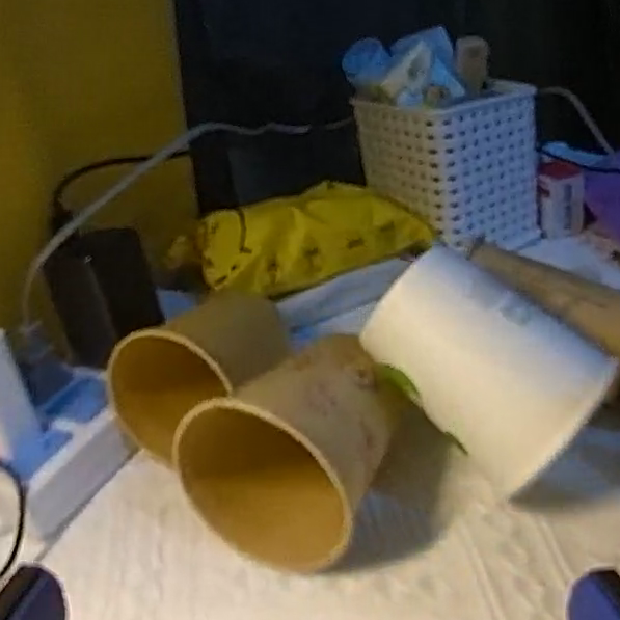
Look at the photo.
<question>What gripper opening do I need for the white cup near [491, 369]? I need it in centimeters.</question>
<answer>about 5.7 centimeters</answer>
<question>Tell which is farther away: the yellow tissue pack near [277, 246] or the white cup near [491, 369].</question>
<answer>the yellow tissue pack</answer>
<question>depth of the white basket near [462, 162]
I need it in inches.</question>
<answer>about 14.5 inches</answer>
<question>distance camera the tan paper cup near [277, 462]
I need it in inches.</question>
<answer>about 10.3 inches</answer>
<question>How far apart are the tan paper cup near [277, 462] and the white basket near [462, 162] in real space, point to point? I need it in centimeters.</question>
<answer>about 23.1 centimeters</answer>
